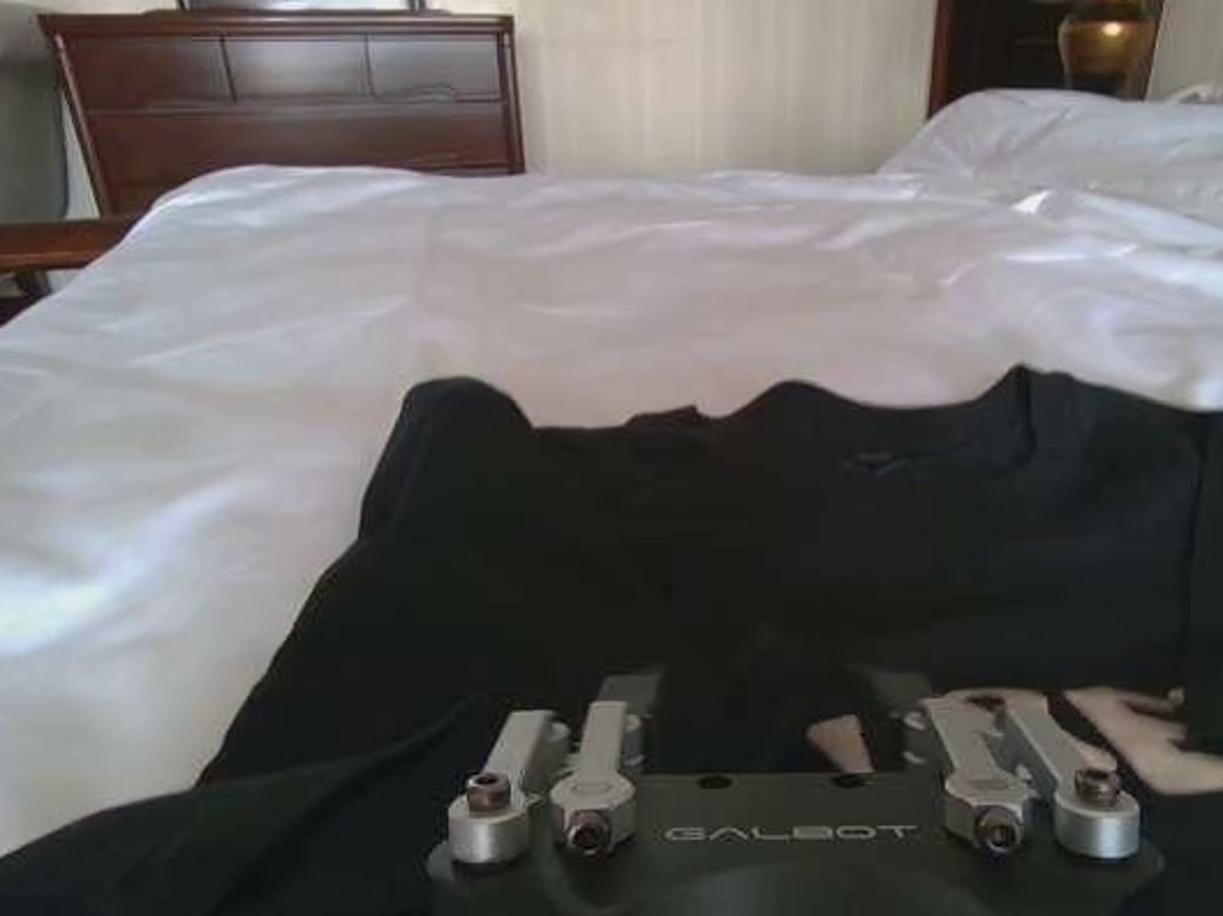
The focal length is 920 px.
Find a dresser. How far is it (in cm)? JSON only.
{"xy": [297, 93], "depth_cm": 246.7}
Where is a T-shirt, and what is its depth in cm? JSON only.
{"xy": [895, 547], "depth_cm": 32.7}
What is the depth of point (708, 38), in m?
3.14
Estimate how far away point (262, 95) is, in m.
2.44
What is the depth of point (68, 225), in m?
1.20
